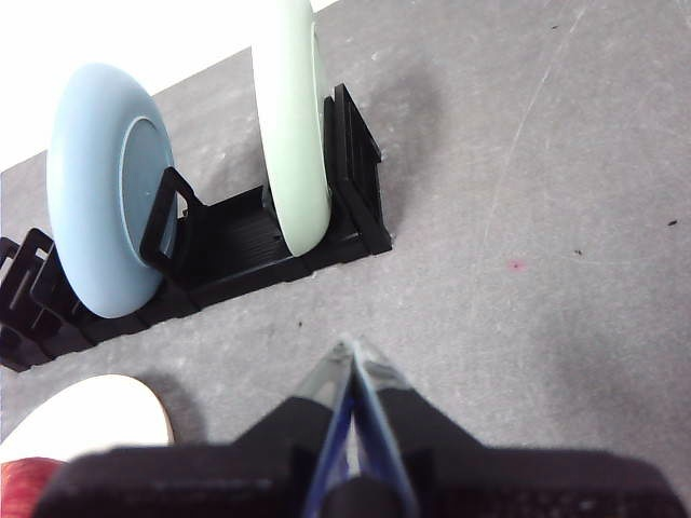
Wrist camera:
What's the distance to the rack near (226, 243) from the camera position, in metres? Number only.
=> 0.462
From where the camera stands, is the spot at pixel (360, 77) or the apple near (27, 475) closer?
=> apple near (27, 475)
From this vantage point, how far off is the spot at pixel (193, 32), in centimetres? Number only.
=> 72.3
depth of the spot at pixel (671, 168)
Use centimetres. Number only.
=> 30.7
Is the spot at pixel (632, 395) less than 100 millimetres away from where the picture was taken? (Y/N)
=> N
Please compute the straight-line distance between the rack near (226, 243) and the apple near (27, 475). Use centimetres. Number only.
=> 23.4
